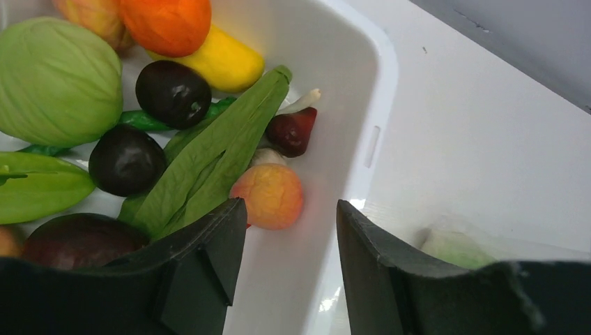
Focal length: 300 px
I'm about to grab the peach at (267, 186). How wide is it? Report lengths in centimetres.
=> 6.7 cm
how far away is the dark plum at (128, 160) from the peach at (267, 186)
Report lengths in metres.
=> 0.121 m
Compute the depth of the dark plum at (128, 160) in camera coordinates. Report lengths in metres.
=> 0.257 m
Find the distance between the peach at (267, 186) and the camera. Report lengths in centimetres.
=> 26.7 cm
